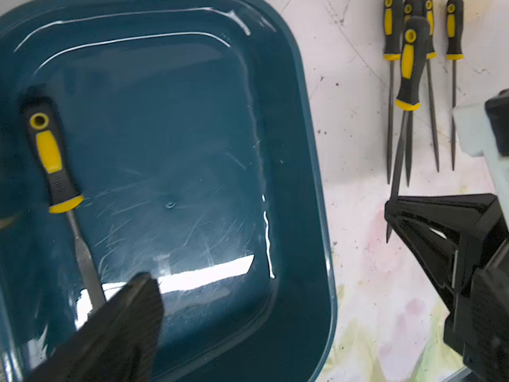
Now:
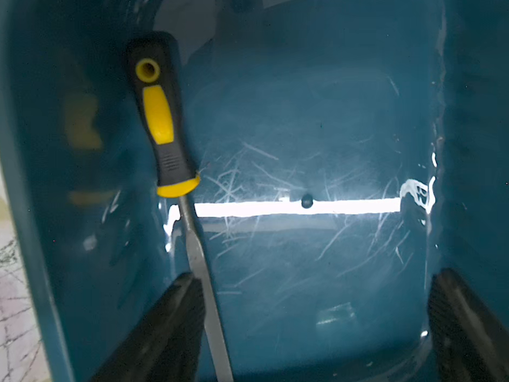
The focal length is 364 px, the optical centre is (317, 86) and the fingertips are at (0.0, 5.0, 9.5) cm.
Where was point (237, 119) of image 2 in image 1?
[110, 150]
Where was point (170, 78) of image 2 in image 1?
[57, 124]
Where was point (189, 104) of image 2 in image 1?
[72, 143]
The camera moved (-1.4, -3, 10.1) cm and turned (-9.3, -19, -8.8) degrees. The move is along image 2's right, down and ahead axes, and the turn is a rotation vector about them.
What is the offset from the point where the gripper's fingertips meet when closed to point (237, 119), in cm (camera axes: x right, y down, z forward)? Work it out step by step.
In image 1: (110, 150)
Lens distortion: small
Corrected for the turn = (110, 150) rotated by (9.3, 19, 8.8) degrees = (248, 66)
Shift in y = 66 - 119 = -53 px
Pixels from centre = 66 - 86 = -20 px
Depth = (focal length * move down - pixels from centre * move ahead) / shift = (364 * (-3) - (-20) * 10.1) / (-53) = (-1092 - (-202)) / (-53) = -890 / (-53) = 16.8 cm
Right of the camera = (x - centre x) * depth / focal length = (237 - 317) * 16.8 / 364 = -3.7 cm
Down from the camera = (y - centre y) * depth / focal length = (119 - 86) * 16.8 / 364 = 1.5 cm
Offset = (right, down, depth) - fingertips = (-3.7, 1.5, 16.8) - (0.0, 5.0, 9.5) = (-3.7, -3.5, 7.3) cm
Between the fingers? no
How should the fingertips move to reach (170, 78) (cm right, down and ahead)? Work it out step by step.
In image 1: (57, 124)
Lens distortion: small
Corrected for the turn = (57, 124) rotated by (9.3, 19, 8.8) degrees = (210, 37)
Shift in y = 37 - 78 = -41 px
Pixels from centre = 37 - 86 = -49 px
Depth = (focal length * move down - pixels from centre * move ahead) / shift = (364 * (-3) - (-49) * 10.1) / (-41) = (-1092 - (-494.9)) / (-41) = -597.1 / (-41) = 14.6 cm
Right of the camera = (x - centre x) * depth / focal length = (170 - 317) * 14.6 / 364 = -5.9 cm
Down from the camera = (y - centre y) * depth / focal length = (78 - 86) * 14.6 / 364 = -0.3 cm
Offset = (right, down, depth) - fingertips = (-5.9, -0.3, 14.6) - (0.0, 5.0, 9.5) = (-5.9, -5.3, 5.1) cm
Between the fingers? no
